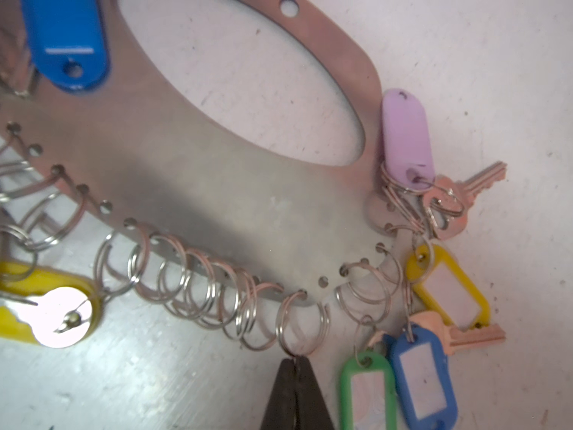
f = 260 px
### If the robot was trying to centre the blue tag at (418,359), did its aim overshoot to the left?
Yes.

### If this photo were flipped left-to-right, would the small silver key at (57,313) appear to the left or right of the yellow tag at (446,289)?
Right.

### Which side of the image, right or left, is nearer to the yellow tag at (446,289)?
Right.

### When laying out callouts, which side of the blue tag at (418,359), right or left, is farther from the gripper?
Right.

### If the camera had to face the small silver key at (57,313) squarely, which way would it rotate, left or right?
Left.

